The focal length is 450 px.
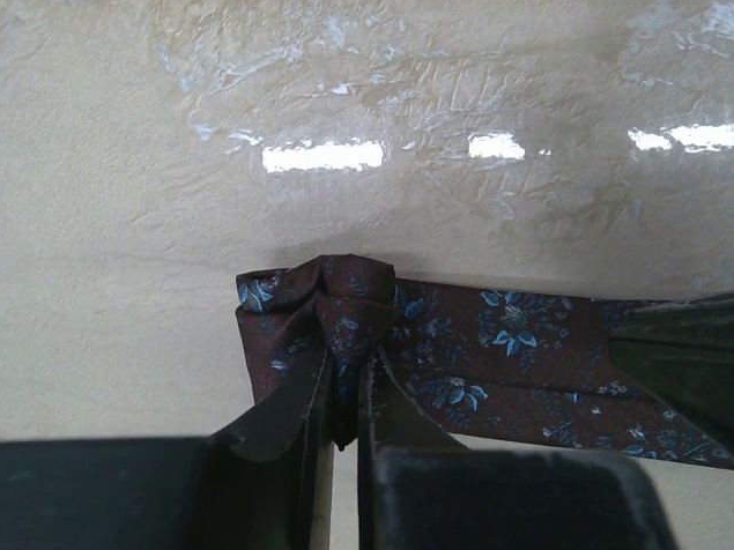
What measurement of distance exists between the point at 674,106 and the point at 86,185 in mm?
213

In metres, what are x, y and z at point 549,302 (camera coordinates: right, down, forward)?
(0.060, 0.009, 0.146)

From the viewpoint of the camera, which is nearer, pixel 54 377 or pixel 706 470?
pixel 706 470

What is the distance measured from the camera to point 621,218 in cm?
14.5

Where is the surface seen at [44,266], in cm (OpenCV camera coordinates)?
(-13.7, -0.4, 19.1)

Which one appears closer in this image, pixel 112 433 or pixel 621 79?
pixel 621 79

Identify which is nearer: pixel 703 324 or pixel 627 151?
pixel 703 324

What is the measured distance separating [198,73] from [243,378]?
0.117m

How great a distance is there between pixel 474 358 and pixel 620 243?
61mm

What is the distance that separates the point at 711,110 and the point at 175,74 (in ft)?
0.590

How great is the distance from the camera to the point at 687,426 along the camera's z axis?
14.6 cm

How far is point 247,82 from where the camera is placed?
161 millimetres

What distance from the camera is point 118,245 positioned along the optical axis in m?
0.182

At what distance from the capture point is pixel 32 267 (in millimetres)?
193

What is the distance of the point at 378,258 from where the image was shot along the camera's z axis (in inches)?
6.40

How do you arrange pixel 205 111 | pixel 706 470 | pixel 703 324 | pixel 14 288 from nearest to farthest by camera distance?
pixel 706 470, pixel 703 324, pixel 205 111, pixel 14 288

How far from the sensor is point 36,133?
0.594 feet

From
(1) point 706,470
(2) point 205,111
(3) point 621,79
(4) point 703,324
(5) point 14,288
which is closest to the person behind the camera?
(1) point 706,470

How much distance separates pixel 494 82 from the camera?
14.5 cm

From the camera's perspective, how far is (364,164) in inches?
6.22

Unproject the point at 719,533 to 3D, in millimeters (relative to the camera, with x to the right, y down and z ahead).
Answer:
(23, 17, 29)

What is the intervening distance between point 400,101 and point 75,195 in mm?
135
